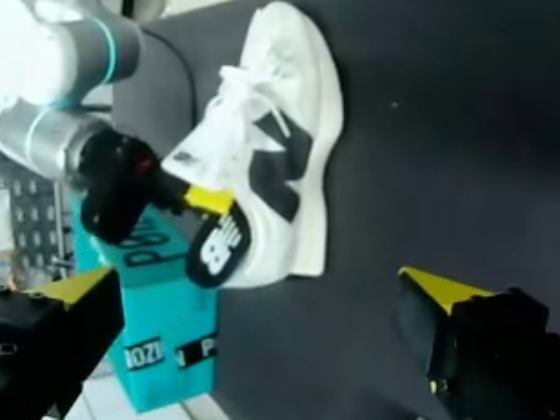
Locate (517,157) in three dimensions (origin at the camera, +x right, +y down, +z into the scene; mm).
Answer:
(172, -29, 238)

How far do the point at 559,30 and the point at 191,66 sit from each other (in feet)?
1.740

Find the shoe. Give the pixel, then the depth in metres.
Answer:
(268,113), 0.338 metres

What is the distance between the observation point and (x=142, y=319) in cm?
52.9

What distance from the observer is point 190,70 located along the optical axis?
0.586 meters

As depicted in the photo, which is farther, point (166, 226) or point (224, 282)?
point (166, 226)

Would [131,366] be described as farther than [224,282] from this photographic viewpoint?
Yes

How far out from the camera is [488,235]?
10.46 inches

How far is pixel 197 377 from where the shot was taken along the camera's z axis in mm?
642

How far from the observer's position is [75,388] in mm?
80

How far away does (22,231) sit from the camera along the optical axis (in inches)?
99.79

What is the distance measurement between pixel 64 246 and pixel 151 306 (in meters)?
2.652

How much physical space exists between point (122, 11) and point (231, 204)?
10.614ft

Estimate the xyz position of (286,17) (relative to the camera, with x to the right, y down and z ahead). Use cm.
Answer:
(0.8, -18.3, 33.4)

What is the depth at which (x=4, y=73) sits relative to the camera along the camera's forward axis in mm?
2318

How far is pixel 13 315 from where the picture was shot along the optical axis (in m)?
0.068

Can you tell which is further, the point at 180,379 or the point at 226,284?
the point at 180,379

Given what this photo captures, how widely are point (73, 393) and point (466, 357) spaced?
8.9 centimetres
